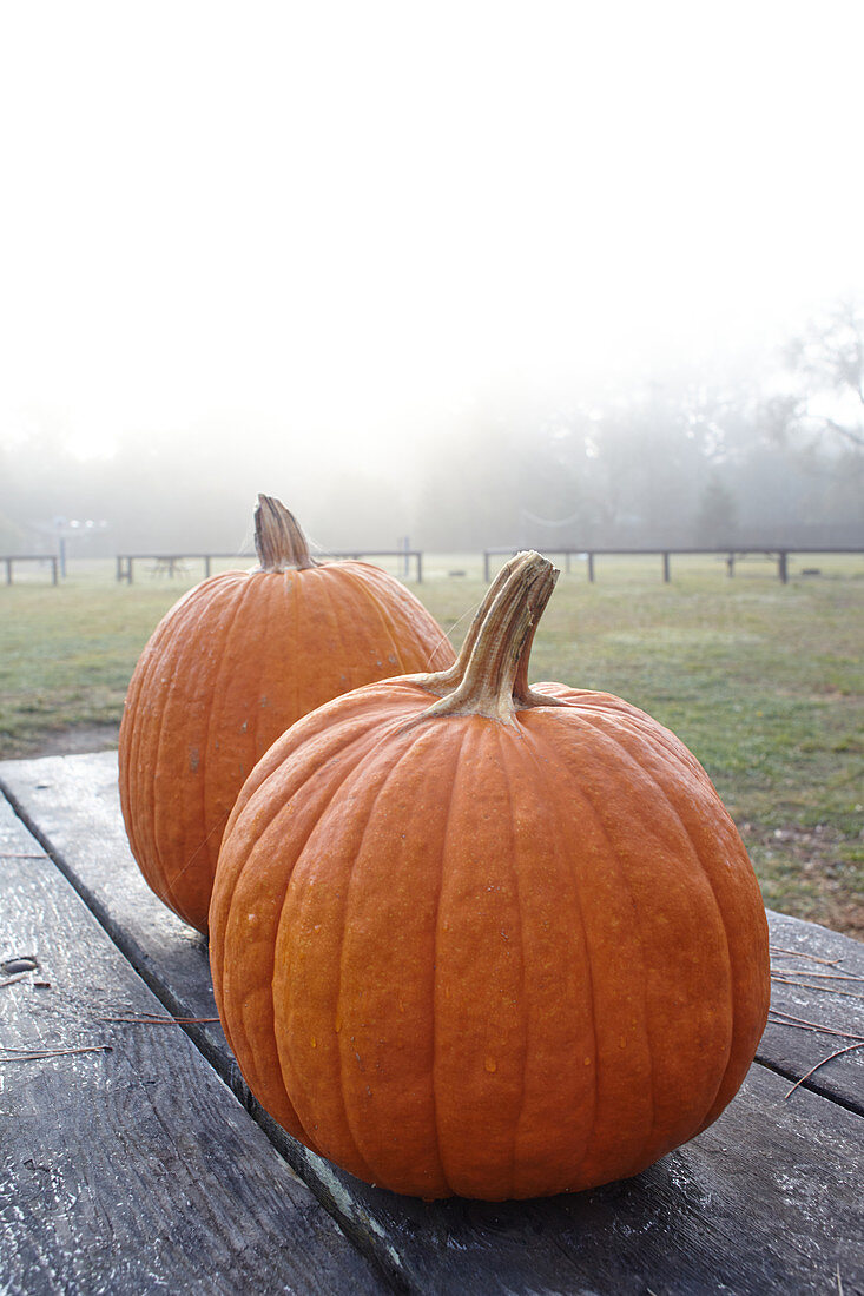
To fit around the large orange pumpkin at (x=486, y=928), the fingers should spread 28.6cm.
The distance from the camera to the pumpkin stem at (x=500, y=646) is 67.6cm.
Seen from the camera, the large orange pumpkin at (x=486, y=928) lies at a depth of 60.9cm.
